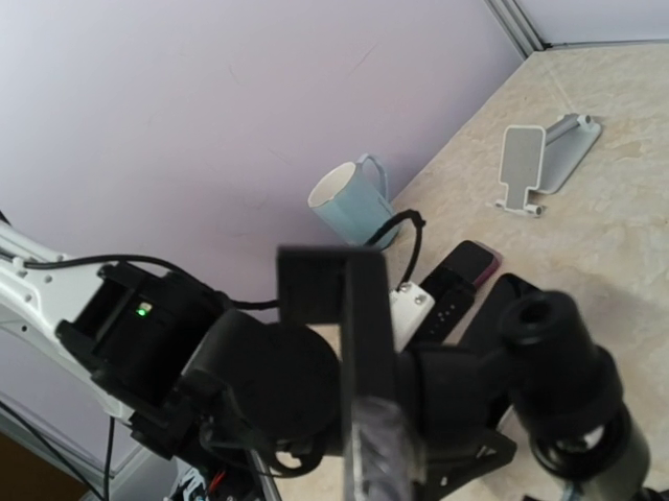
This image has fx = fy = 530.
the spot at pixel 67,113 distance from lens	664mm.
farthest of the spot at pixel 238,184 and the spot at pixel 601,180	The spot at pixel 238,184.
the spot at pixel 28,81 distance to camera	635mm.
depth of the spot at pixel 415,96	828mm.
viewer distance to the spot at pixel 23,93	636mm.
